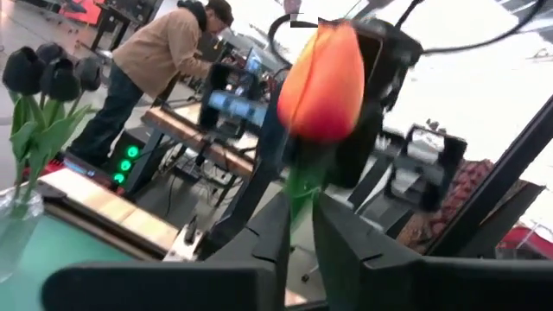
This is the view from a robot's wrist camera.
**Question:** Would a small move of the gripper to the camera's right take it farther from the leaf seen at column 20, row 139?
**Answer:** yes

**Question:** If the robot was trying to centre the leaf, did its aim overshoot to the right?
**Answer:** yes

